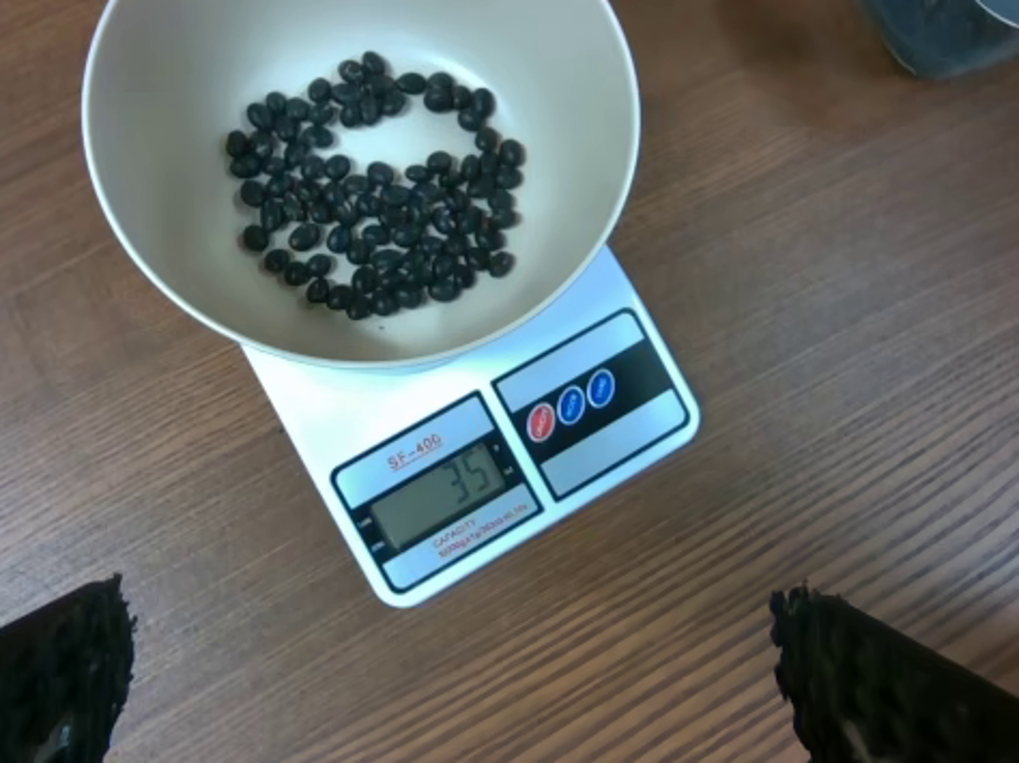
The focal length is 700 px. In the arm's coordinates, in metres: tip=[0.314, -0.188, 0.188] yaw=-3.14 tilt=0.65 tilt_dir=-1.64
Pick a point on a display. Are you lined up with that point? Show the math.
Display: at (452, 488)
Going straight down, the gripper lands at: (440, 550)
Error right in the image ≈ 0.004 m
Error up in the image ≈ 0.024 m
Image right, in the arm's axes = (cos(yaw), sin(yaw)) = (cos(-3.14), sin(-3.14)) = (-1.000, -0.002)
Image up, in the arm's axes = (-sin(yaw), cos(yaw)) = (0.002, -1.000)
Move = error right × image right + error up × image up = 0.004 × (-1.000, -0.002) + 0.024 × (0.002, -1.000) = (-0.004, -0.024) m
New position = tip + move = (0.314, -0.188) + (-0.004, -0.024) = (0.310, -0.212) m
Length of the move = √((-0.004)² + (-0.024)²) = 0.024 m
Lined up (within 0.02 m)? 0.024 ≥ 0.02, so no
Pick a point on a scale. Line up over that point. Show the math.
Scale: at (491, 473)
Going straight down, the gripper lands at: (440, 550)
Error right in the image ≈ 0.020 m
Error up in the image ≈ 0.031 m
Image right, in the arm's axes = (cos(yaw), sin(yaw)) = (cos(-3.14), sin(-3.14)) = (-1.000, -0.002)
Image up, in the arm's axes = (-sin(yaw), cos(yaw)) = (0.002, -1.000)
Move = error right × image right + error up × image up = 0.020 × (-1.000, -0.002) + 0.031 × (0.002, -1.000) = (-0.020, -0.031) m
New position = tip + move = (0.314, -0.188) + (-0.020, -0.031) = (0.294, -0.219) m
Length of the move = √((-0.020)² + (-0.031)²) = 0.037 m
Lined up before the move (within 0.02 m)? 0.037 ≥ 0.02, so no
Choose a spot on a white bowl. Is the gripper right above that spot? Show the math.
White bowl: at (170, 183)
Going straight down, the gripper lands at: (440, 550)
Error right in the image ≈ -0.098 m
Error up in the image ≈ 0.126 m
Image right, in the arm's axes = (cos(yaw), sin(yaw)) = (cos(-3.14), sin(-3.14)) = (-1.000, -0.002)
Image up, in the arm's axes = (-sin(yaw), cos(yaw)) = (0.002, -1.000)
Move = error right × image right + error up × image up = -0.098 × (-1.000, -0.002) + 0.126 × (0.002, -1.000) = (0.098, -0.126) m
New position = tip + move = (0.314, -0.188) + (0.098, -0.126) = (0.412, -0.314) m
Length of the move = √(0.098² + (-0.126)²) = 0.160 m
Lined up (within 0.02 m)? 0.160 ≥ 0.02, so no
